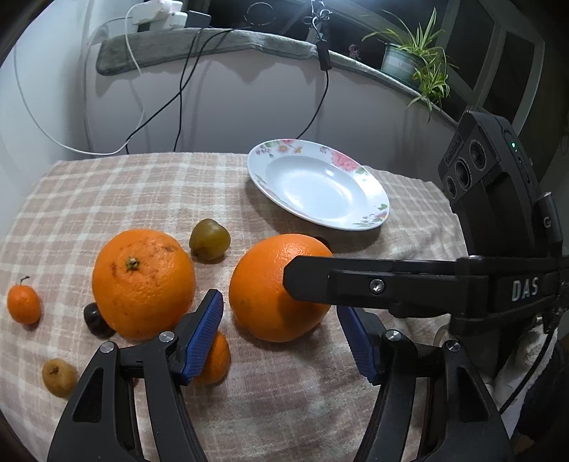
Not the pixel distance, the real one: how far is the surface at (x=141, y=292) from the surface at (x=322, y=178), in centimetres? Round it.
26 cm.

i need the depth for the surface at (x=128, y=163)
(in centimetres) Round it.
23 cm.

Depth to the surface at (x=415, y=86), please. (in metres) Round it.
0.41 m.

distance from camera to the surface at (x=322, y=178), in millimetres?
287 mm.

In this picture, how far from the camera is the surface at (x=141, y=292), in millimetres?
94 mm.

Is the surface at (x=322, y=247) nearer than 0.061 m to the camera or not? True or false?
False.

